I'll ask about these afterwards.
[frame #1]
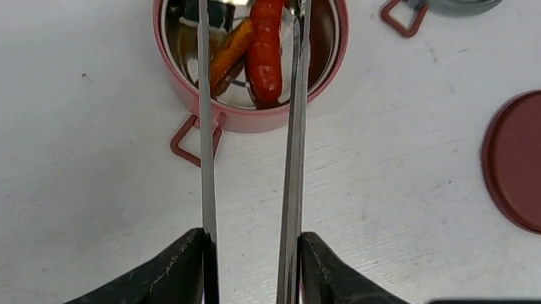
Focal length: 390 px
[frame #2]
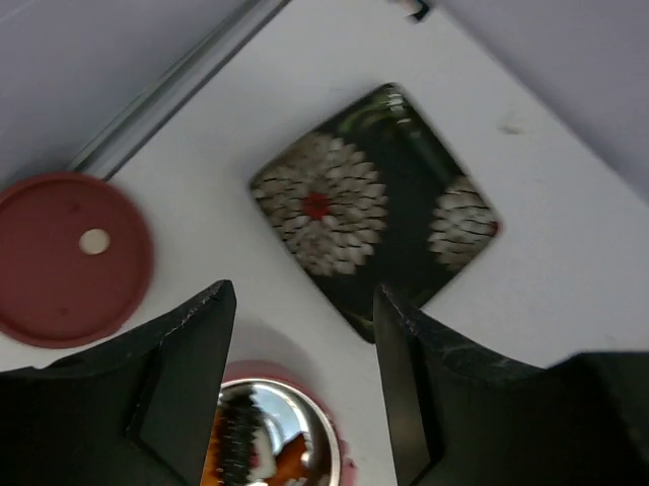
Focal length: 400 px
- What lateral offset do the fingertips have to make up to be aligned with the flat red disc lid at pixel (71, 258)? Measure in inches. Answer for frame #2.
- 7.9 in left
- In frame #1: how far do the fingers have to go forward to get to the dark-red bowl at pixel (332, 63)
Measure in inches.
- 7.4 in
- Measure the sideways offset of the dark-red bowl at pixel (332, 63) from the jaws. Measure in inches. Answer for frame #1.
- 2.1 in right
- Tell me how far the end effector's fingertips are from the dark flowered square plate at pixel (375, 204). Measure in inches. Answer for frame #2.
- 10.1 in
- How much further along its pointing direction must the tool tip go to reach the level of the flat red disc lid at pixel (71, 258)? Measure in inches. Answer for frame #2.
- 4.6 in
